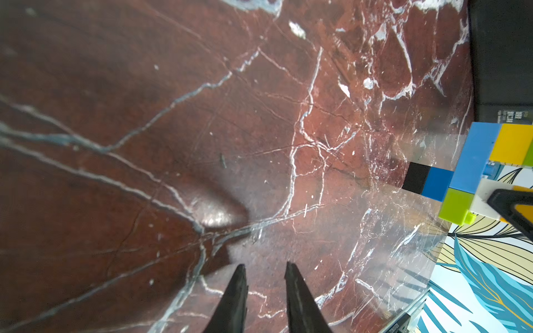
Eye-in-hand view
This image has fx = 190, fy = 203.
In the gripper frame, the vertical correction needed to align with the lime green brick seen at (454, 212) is 3.4 cm down.
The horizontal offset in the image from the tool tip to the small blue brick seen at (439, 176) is 18.7 cm right.
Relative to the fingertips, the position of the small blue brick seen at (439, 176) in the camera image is higher.
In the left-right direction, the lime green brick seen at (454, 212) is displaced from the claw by 18.8 cm right.
